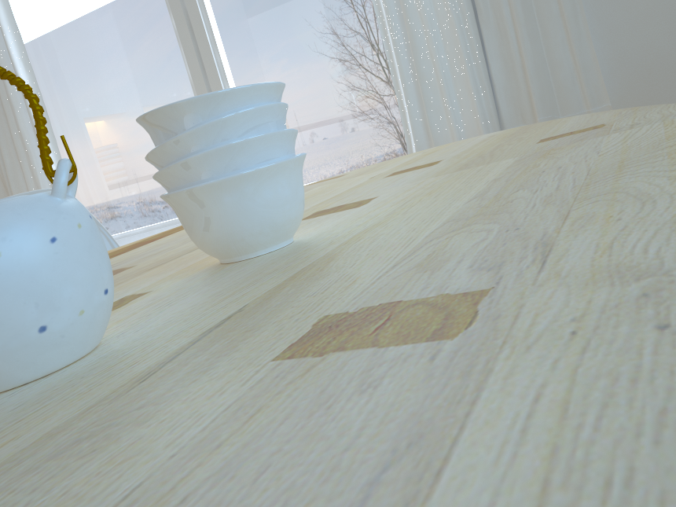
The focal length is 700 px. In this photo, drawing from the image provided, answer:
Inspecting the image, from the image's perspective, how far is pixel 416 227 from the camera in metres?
0.57

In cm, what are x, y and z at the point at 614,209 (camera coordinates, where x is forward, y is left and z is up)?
(43, -17, 3)

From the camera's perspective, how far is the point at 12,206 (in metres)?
0.40

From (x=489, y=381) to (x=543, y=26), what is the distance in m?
2.54

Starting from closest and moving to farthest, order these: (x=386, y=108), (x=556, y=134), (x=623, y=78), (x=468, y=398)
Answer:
1. (x=468, y=398)
2. (x=556, y=134)
3. (x=623, y=78)
4. (x=386, y=108)

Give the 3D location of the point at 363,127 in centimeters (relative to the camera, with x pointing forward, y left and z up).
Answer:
(307, -11, 56)

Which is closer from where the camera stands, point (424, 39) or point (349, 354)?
point (349, 354)

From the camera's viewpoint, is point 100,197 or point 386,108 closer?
point 386,108

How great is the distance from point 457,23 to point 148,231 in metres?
1.98

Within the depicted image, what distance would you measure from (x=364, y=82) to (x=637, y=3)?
110 cm

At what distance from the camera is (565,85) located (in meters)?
2.53

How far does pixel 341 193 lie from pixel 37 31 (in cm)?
324

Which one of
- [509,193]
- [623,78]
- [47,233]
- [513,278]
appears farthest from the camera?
[623,78]

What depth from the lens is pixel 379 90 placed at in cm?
300

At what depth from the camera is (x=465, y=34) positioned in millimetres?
2596

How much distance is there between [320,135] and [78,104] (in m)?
1.44

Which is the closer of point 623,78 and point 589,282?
point 589,282

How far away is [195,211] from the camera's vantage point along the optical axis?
0.64 meters

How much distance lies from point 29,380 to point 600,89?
2.46 meters

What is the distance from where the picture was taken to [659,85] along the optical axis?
249 cm

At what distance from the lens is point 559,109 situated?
256 centimetres

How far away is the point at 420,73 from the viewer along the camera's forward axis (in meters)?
2.70

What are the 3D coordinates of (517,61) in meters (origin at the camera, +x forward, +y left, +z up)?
(2.57, -0.66, 0.71)
